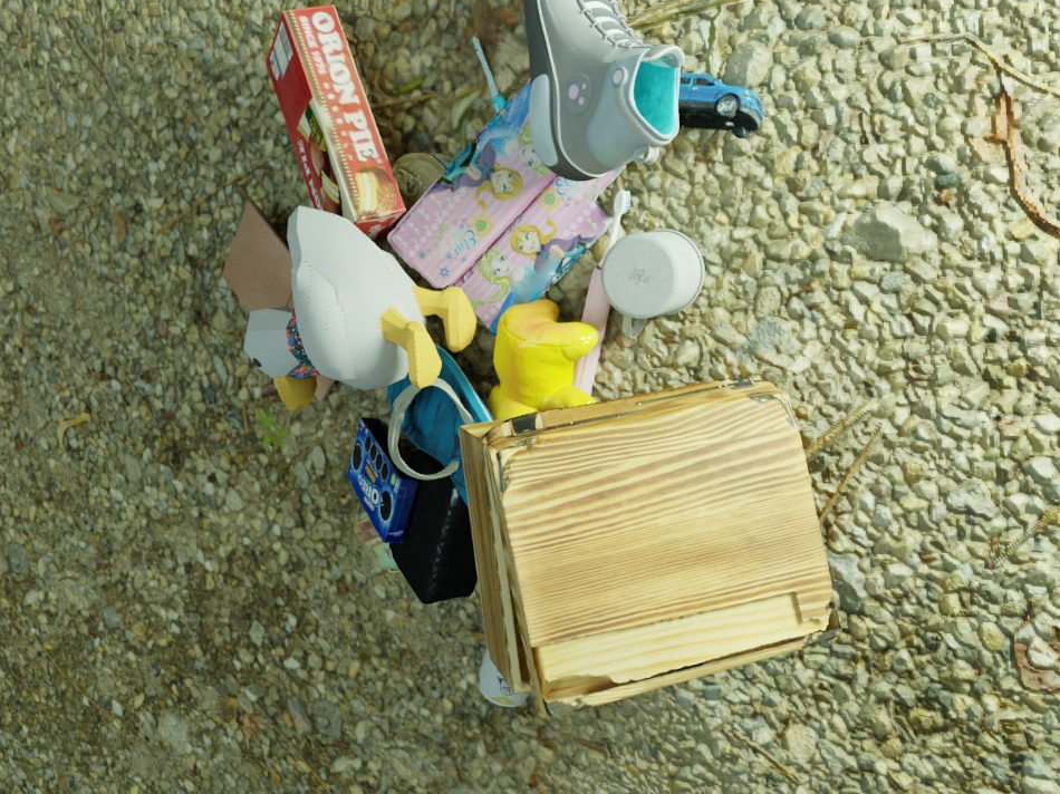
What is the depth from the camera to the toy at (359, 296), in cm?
105.8
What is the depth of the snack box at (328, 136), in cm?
109.0
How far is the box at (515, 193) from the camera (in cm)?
103.5
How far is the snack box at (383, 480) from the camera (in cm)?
116.5
